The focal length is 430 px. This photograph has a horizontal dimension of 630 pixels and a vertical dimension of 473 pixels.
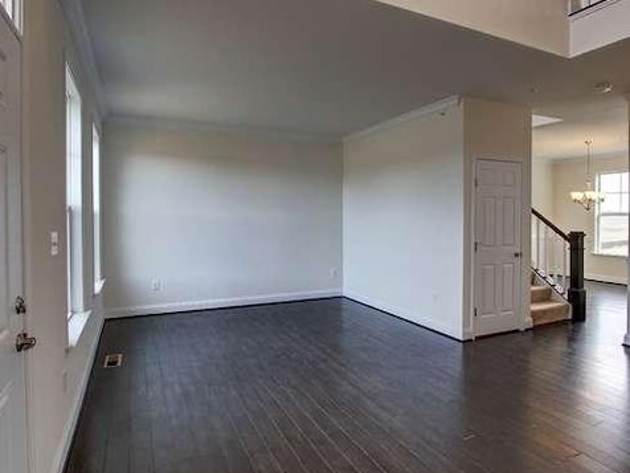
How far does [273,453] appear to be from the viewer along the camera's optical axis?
247cm

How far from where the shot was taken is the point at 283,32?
9.86 feet

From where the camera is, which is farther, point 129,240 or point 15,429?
point 129,240

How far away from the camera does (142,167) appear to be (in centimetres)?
570

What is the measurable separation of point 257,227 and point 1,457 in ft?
16.6

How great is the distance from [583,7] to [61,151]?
13.2 ft

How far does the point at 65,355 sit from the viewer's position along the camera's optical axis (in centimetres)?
249

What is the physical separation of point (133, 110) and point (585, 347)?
576 cm

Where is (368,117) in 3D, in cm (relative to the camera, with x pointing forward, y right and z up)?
(550, 70, 156)

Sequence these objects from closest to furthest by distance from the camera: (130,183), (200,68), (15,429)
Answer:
(15,429), (200,68), (130,183)

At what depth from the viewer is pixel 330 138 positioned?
6808 millimetres

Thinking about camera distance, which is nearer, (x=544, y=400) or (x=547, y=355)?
(x=544, y=400)

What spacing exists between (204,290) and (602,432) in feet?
15.9

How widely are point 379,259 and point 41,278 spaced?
4668 mm

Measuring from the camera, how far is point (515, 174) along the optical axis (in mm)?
4854

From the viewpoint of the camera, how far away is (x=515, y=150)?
15.9 feet

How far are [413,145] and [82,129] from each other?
364 centimetres

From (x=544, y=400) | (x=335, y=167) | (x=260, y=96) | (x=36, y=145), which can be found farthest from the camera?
(x=335, y=167)

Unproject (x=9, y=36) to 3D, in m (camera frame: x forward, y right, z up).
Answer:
(1.47, -1.05, 0.69)

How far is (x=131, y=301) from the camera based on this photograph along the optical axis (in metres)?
5.71

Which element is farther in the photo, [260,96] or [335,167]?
[335,167]

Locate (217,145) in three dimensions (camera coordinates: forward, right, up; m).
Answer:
(6.10, -1.39, 1.31)

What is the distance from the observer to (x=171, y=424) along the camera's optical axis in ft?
9.20
